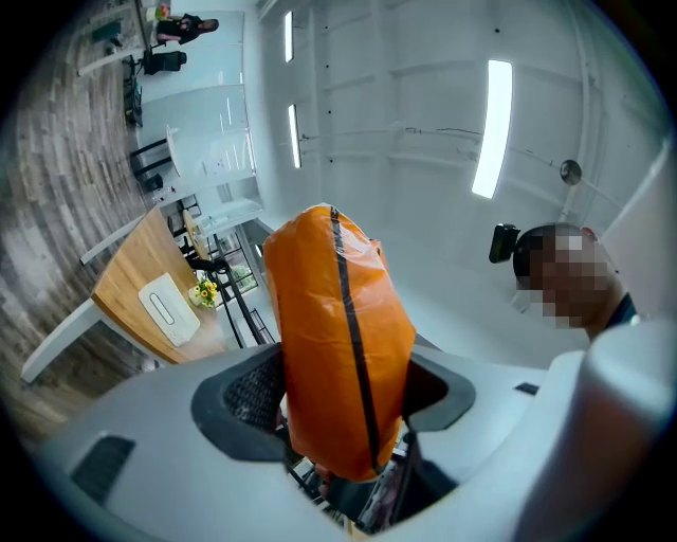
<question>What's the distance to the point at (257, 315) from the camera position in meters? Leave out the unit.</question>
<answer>6.77</answer>
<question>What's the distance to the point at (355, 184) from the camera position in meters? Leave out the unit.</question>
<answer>2.99</answer>
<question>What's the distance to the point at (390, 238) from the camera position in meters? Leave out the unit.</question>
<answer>2.90</answer>
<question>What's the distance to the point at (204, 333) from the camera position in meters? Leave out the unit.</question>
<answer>0.71</answer>
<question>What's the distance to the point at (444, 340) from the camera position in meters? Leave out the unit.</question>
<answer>1.26</answer>
